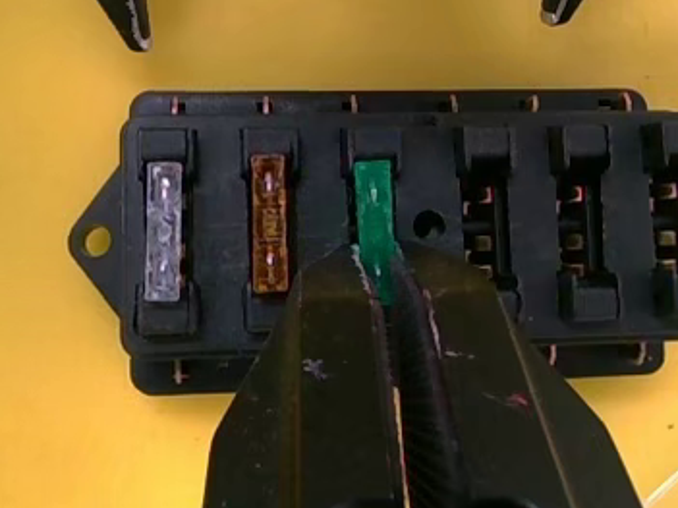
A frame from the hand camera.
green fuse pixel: column 371, row 211
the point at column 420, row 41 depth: 14.6 cm
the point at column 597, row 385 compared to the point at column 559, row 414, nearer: The point at column 559, row 414
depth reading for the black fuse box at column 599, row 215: 12.0 cm
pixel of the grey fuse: column 165, row 234
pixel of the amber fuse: column 271, row 223
